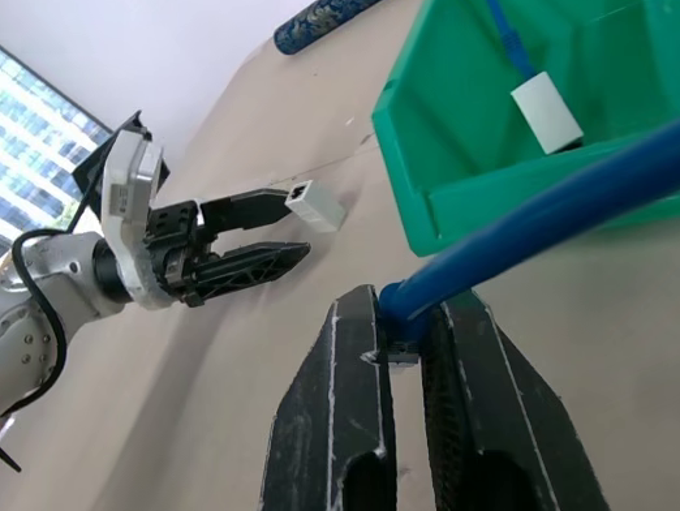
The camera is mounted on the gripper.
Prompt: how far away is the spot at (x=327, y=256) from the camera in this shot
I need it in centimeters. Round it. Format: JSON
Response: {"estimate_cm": 33}

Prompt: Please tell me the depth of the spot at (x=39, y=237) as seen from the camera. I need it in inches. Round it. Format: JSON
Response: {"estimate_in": 14}

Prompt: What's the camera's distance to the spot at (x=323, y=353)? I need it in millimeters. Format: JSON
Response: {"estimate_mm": 72}

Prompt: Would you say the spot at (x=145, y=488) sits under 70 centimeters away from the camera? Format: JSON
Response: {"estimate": true}

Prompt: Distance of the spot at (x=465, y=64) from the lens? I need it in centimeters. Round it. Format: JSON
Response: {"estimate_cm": 24}

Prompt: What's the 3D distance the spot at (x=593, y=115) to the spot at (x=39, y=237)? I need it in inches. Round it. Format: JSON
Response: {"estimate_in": 14}

